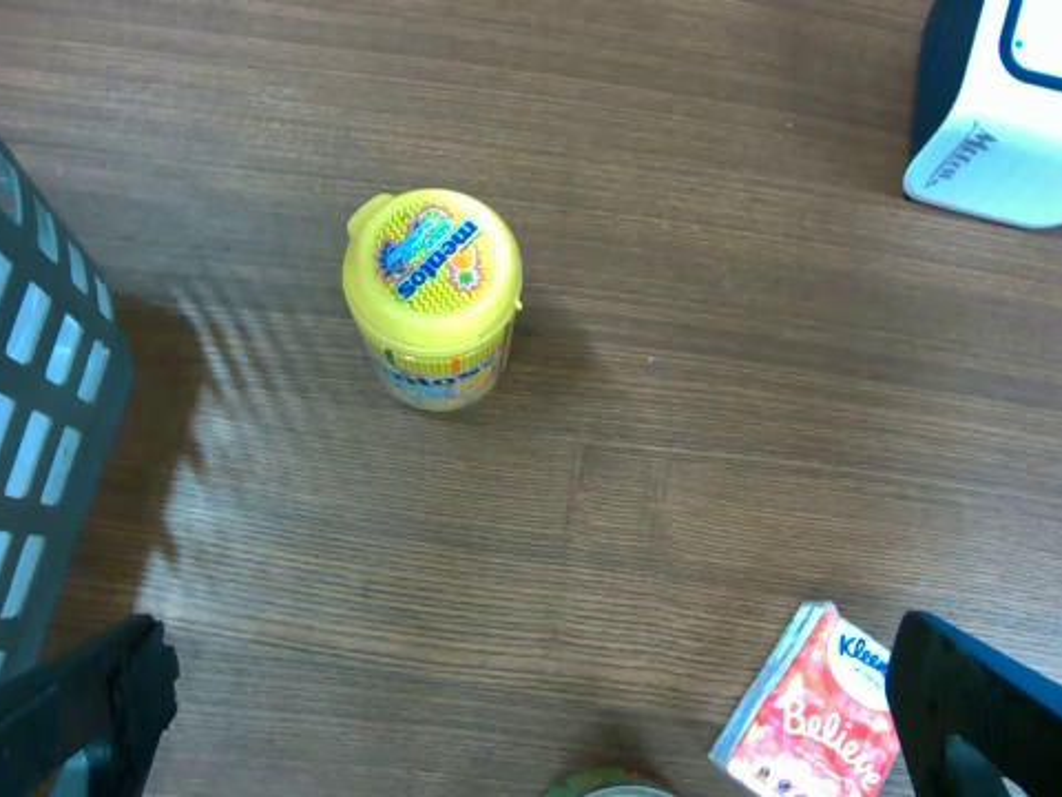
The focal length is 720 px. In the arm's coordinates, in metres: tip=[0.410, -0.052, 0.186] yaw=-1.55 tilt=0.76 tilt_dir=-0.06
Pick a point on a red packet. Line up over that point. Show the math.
Red packet: pixel (808, 744)
Going straight down, the gripper lands at: (490, 630)
Offset right in the image ≈ 0.113 m
Offset up in the image ≈ -0.038 m
Image right, in the arm's axes = (cos(yaw), sin(yaw)) = (cos(-1.55), sin(-1.55)) = (0.021, -1.000)
Image up, in the arm's axes = (-sin(yaw), cos(yaw)) = (1.000, 0.021)
Move = offset right × image right + offset up × image up = 0.113 × (0.021, -1.000) + (-0.038) × (1.000, 0.021) = (-0.036, -0.114) m
Target = tip + move = (0.410, -0.052) + (-0.036, -0.114) = (0.374, -0.166) m
Distance to move = √((-0.036)² + (-0.114)²) = 0.120 m
Lined up to begin with (within 0.02 m)? 0.120 ≥ 0.02, so no
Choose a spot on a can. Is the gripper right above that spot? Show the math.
Can: pixel (430, 255)
Going straight down, the gripper lands at: (490, 630)
Offset right in the image ≈ -0.024 m
Offset up in the image ≈ 0.111 m
Image right, in the arm's axes = (cos(yaw), sin(yaw)) = (cos(-1.55), sin(-1.55)) = (0.021, -1.000)
Image up, in the arm's axes = (-sin(yaw), cos(yaw)) = (1.000, 0.021)
Move = offset right × image right + offset up × image up = -0.024 × (0.021, -1.000) + 0.111 × (1.000, 0.021) = (0.110, 0.026) m
Target = tip + move = (0.410, -0.052) + (0.110, 0.026) = (0.520, -0.026) m
Distance to move = √(0.110² + 0.026²) = 0.113 m
Lined up (within 0.02 m)? 0.113 ≥ 0.02, so no
